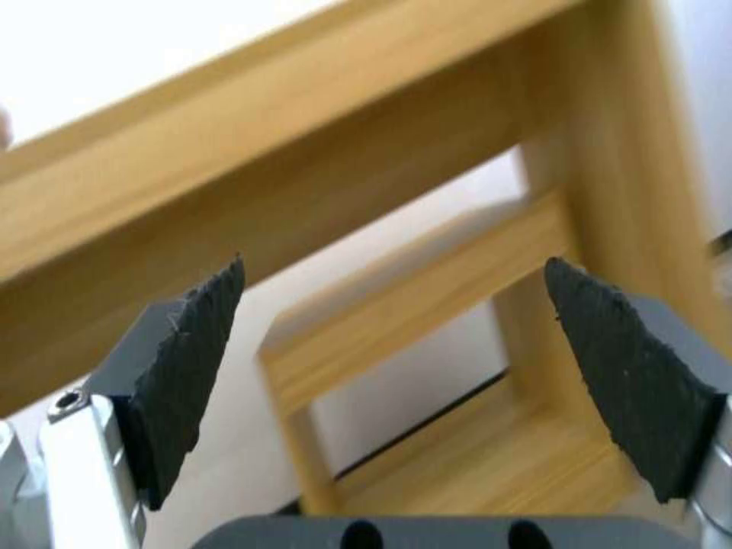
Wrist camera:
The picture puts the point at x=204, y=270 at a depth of 68.9 centimetres.
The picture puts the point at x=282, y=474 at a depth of 107.0 centimetres.
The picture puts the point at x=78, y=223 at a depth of 40.8 centimetres.
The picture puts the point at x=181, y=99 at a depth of 42.2 centimetres.
